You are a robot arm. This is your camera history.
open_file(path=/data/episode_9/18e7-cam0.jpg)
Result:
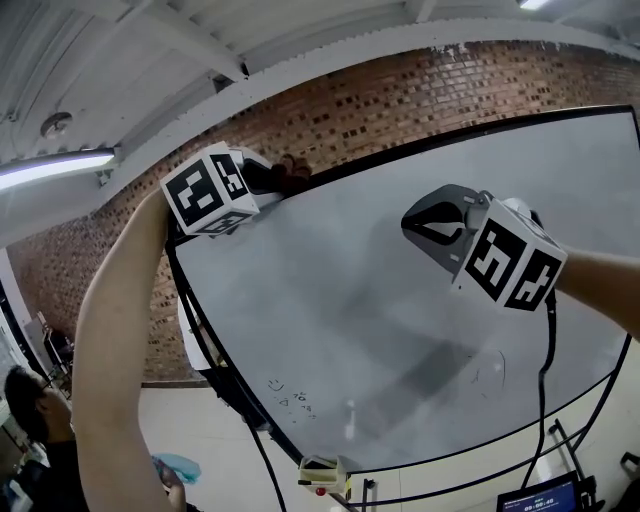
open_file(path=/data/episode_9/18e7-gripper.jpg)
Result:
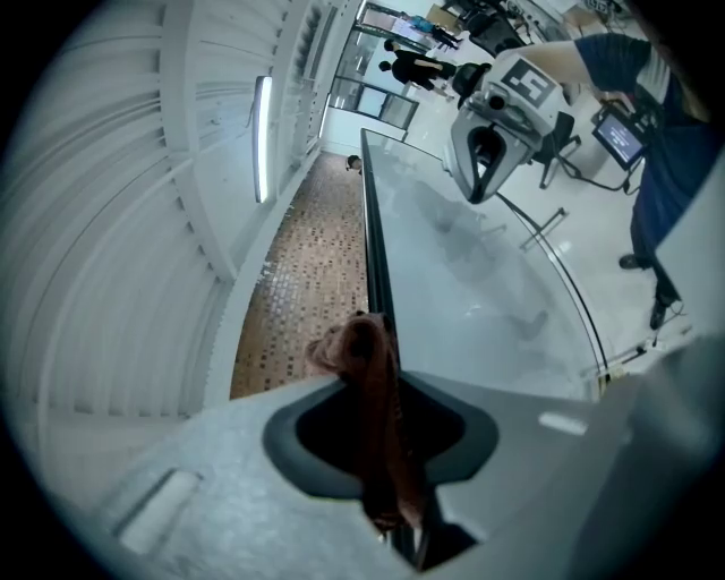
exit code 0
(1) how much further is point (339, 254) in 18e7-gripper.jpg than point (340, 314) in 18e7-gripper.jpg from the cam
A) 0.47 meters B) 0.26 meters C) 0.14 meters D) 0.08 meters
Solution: A
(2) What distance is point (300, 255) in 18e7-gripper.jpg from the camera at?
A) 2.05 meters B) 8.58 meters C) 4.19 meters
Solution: A
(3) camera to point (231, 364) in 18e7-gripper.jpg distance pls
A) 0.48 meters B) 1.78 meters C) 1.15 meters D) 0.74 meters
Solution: C
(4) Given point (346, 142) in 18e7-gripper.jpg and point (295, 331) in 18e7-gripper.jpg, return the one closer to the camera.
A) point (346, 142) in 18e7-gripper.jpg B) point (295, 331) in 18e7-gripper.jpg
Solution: B
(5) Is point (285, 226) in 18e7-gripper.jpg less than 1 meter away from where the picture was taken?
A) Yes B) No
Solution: B
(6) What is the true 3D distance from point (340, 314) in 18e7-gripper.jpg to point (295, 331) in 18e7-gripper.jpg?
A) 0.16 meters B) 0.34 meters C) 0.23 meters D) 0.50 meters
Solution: D
